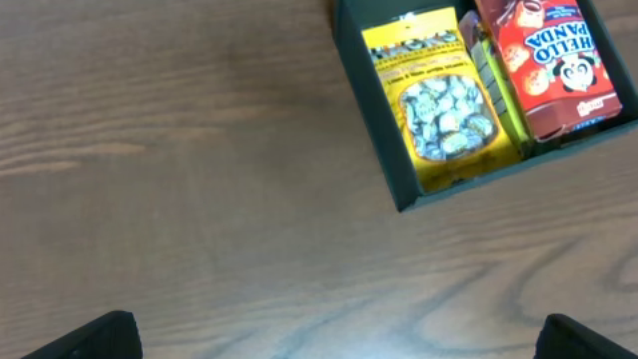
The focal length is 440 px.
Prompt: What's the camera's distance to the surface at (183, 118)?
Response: 41.1 cm

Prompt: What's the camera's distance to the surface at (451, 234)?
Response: 38.9 cm

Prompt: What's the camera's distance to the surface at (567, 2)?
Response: 34.3 cm

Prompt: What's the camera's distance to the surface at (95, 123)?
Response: 41.1 cm

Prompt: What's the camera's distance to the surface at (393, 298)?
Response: 37.8 cm

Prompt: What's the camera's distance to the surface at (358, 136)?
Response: 40.7 cm

